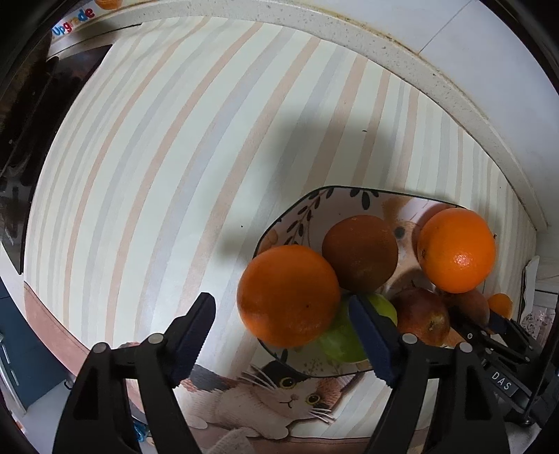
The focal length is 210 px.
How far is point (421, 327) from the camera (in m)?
0.125
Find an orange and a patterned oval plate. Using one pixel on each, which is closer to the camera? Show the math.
Orange: at (288, 290), depth ~ 10.6 cm
Patterned oval plate: at (305, 224), depth ~ 16.4 cm
Comparison: 10.6 < 16.4
Closer to the camera: orange
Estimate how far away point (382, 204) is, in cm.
16.5
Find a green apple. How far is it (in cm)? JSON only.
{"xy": [340, 344], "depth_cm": 12.7}
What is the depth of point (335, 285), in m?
0.118
